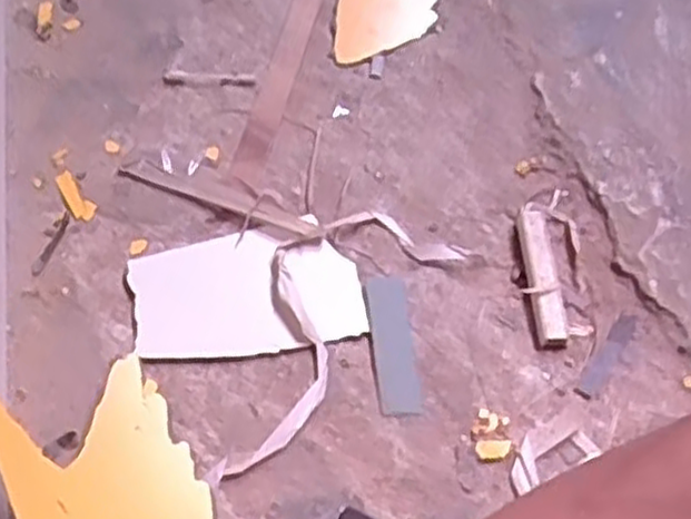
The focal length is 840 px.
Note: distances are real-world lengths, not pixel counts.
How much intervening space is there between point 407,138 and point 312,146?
0.263ft

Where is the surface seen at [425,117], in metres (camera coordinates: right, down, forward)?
(0.067, -0.120, 0.724)

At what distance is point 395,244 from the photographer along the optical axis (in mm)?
660

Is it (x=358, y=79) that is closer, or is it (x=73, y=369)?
(x=73, y=369)

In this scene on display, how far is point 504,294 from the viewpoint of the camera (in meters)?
0.66

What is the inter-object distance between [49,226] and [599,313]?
42.6 cm

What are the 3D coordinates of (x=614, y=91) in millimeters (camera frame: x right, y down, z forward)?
(221, -138, 717)

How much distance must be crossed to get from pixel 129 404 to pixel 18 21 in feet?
1.29

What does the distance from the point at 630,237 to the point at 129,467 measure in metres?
0.41

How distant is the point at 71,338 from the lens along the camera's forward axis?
0.61 metres

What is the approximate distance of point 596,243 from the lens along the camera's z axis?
0.67 m

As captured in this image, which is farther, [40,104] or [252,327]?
[40,104]

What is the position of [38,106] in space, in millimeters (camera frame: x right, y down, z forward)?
(-262, -131, 702)

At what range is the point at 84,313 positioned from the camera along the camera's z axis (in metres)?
0.62

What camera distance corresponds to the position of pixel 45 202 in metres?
0.66

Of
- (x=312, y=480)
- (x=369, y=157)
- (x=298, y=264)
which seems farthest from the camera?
(x=369, y=157)

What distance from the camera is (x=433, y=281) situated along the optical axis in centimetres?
65.0

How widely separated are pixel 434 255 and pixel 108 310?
9.90 inches

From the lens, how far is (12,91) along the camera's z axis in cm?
70.3

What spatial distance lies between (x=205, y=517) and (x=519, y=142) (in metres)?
0.40

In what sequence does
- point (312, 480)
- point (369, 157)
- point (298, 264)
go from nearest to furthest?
point (312, 480)
point (298, 264)
point (369, 157)

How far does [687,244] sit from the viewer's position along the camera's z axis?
0.66m

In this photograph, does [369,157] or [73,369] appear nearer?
[73,369]
